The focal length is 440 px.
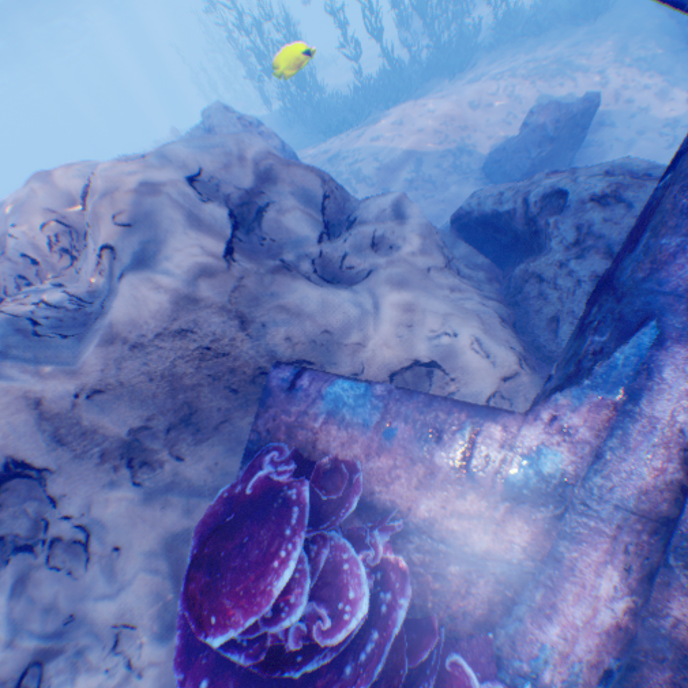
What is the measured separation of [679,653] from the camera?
2.51 m

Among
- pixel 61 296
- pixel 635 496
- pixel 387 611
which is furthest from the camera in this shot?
pixel 61 296

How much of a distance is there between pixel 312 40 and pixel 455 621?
86081 mm

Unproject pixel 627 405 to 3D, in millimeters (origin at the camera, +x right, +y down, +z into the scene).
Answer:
(1731, 372, 2585)

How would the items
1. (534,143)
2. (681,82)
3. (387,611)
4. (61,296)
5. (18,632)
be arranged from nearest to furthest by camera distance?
(387,611)
(18,632)
(61,296)
(534,143)
(681,82)

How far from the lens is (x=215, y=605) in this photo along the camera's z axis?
2.48 metres

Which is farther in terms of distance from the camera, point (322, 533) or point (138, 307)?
point (138, 307)

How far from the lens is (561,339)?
449cm

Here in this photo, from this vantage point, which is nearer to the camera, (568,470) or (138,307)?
(568,470)

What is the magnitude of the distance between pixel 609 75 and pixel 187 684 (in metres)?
16.2

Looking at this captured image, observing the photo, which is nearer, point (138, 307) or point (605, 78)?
point (138, 307)

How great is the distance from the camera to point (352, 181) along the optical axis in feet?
38.5

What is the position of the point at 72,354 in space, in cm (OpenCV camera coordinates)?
(-254, 10, 421)

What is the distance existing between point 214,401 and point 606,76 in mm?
14433

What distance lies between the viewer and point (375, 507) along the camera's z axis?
311 centimetres

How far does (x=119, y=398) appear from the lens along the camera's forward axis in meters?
4.25

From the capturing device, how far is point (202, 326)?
4164 mm

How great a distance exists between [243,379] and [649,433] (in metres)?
3.46

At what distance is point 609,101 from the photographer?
38.3ft

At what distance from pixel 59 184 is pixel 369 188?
741cm

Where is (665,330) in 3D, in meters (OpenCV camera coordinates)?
(1.96, -0.08, 2.57)

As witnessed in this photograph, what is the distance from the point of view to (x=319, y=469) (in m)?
3.18

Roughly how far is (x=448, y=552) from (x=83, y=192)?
5.95 metres
